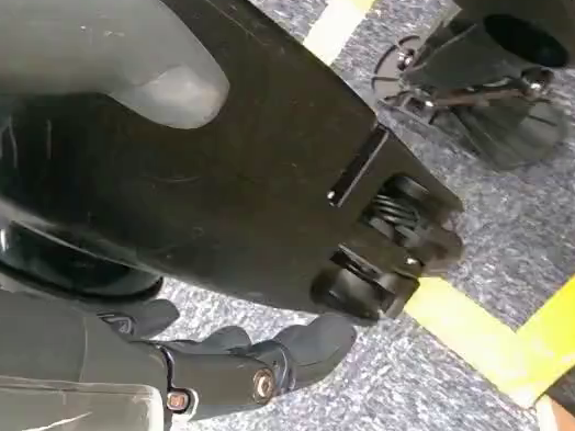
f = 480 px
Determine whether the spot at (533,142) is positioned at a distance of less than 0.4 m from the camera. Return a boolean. false
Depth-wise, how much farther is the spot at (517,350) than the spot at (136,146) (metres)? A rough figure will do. ~0.55 m
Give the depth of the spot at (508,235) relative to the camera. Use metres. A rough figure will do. ~0.75 m
